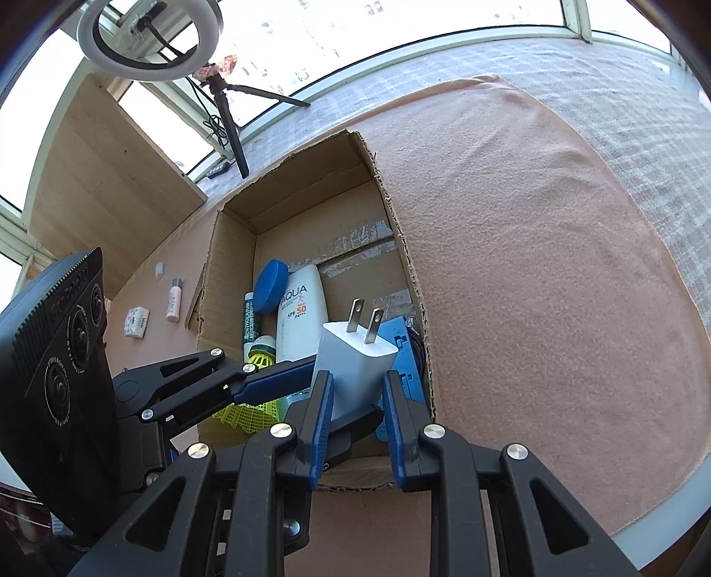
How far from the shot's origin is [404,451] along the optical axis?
7.2 cm

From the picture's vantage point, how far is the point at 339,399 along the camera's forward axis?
12.3cm

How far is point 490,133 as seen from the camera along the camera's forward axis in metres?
0.22

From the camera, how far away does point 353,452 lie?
0.574ft

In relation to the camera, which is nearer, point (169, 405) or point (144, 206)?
point (169, 405)

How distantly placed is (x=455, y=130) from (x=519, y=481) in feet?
1.01

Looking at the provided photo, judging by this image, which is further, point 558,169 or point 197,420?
point 558,169

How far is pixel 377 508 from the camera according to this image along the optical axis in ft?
0.51

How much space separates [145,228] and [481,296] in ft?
2.10

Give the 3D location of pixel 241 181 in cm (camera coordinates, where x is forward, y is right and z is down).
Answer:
(39.9, -19.6, -21.3)

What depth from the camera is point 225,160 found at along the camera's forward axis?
483 mm

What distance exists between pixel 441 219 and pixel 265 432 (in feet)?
0.66

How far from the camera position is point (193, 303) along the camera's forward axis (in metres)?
0.33

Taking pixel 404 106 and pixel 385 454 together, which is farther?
pixel 404 106

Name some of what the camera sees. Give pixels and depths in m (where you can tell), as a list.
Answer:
- ring light (147, 40)
- yellow shuttlecock (249, 408)
- small bottle (173, 302): 0.335 m
- blue stand (407, 350): 0.168 m

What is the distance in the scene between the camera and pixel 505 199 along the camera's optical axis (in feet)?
0.63

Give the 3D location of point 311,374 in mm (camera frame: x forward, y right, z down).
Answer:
(147, -25, 37)

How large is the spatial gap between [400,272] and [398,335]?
0.183ft
